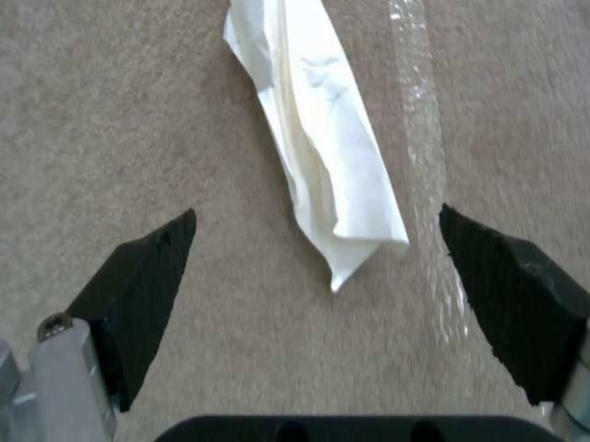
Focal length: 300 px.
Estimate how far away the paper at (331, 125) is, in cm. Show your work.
True size: about 7.9 cm
Edges: (276, 148), (366, 112)
Size in the image = sqrt((366 - 276)^2 + (148 - 112)^2) = 97 px
Distance from the camera = focal length * true size / size in the image = 300 * 7.9 / 97 = 24.4 cm
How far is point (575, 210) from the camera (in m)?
0.32
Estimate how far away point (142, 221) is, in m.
0.26
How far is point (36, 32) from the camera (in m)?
0.26
